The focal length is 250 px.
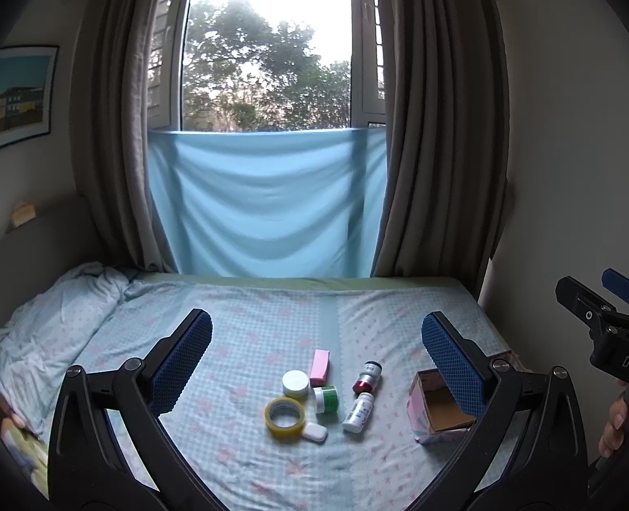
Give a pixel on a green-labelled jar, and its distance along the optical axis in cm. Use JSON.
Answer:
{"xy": [326, 399], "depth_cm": 51.7}

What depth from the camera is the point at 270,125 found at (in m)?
1.02

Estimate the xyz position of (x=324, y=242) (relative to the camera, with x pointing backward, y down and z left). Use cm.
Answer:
(-123.8, -6.6, -5.0)

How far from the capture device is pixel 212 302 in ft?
2.96

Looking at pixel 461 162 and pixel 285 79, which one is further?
pixel 285 79

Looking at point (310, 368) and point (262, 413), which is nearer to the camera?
point (262, 413)

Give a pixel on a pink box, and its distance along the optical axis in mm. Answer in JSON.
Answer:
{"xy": [320, 361], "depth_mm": 644}

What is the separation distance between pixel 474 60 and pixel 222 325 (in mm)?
1443

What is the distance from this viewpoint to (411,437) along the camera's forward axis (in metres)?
0.45

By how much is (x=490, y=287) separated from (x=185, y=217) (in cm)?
157.7

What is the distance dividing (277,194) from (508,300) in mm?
1167

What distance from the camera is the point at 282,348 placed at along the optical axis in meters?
0.73

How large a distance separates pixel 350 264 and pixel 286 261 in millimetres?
329

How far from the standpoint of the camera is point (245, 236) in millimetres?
1224

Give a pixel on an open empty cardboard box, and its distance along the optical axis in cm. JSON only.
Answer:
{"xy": [439, 408], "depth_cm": 50.1}

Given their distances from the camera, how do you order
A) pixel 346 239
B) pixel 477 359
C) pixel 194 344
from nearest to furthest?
pixel 477 359 < pixel 194 344 < pixel 346 239

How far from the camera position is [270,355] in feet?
2.30

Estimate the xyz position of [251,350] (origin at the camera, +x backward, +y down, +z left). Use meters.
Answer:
(-0.713, 0.295, 0.194)

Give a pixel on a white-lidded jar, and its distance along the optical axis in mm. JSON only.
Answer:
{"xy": [295, 384], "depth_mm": 579}

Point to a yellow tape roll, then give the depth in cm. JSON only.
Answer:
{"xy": [285, 418], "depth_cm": 52.0}

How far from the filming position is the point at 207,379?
0.60 m

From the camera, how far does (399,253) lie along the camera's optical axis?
1.06 m

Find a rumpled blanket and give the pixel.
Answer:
(47, 325)
